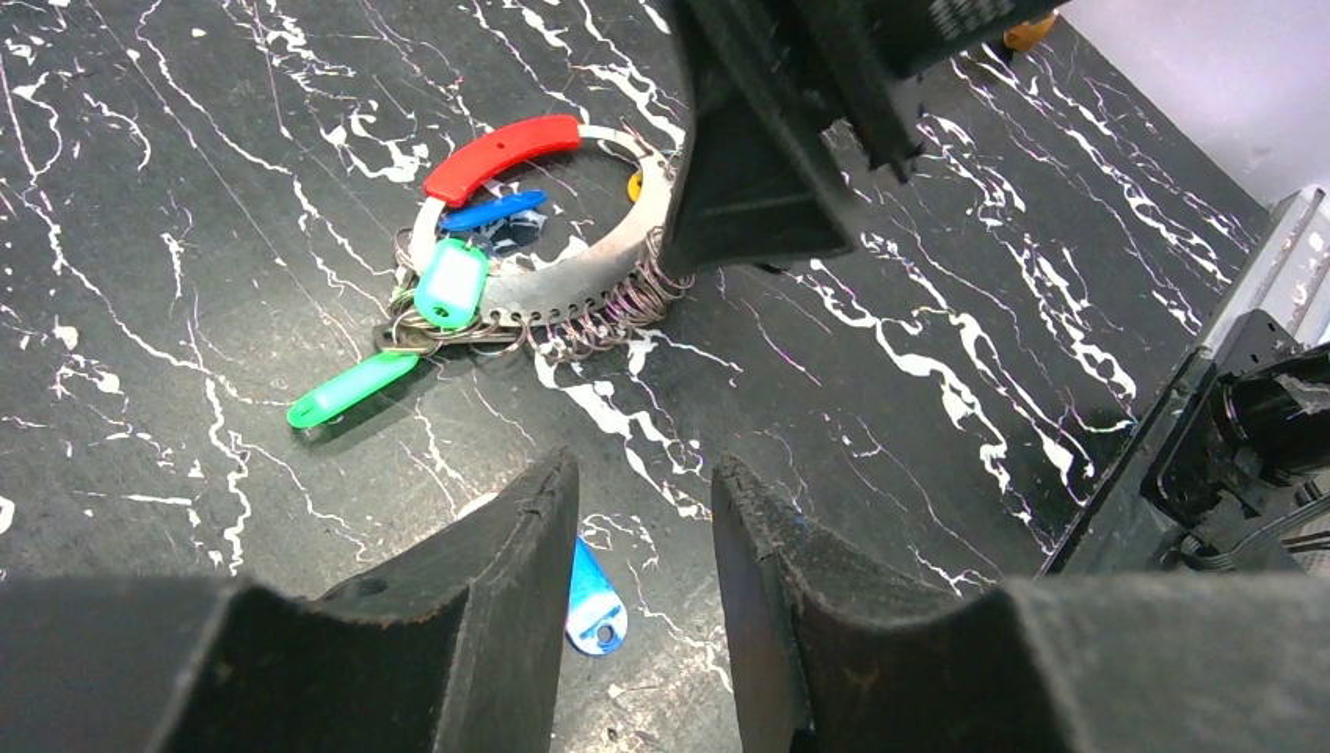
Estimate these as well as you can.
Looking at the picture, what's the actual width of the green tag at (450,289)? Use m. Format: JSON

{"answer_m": 0.022}

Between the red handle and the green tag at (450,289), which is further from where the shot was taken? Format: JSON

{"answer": "red handle"}

